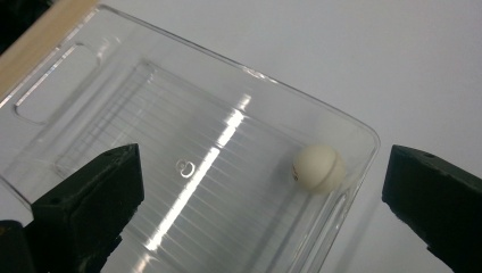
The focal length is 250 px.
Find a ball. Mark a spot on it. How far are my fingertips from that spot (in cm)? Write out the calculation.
Where the fingertips would meet: at (262, 153), depth ~ 11.4 cm
Ball: at (317, 168), depth ~ 18.1 cm
Ahead = object depth - fingertip depth = 18.1 - 11.4 = 6.7 cm
Right of the fingertips ~ 4.7 cm
Down from the fingertips ~ 1.6 cm
Total distance = sqrt(ahead**2 + right**2 + down**2) = sqrt(6.7**2 + 4.7**2 + 1.6**2) = 8.3 cm
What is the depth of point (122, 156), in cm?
7.6
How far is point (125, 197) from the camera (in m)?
0.075
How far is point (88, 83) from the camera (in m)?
0.298
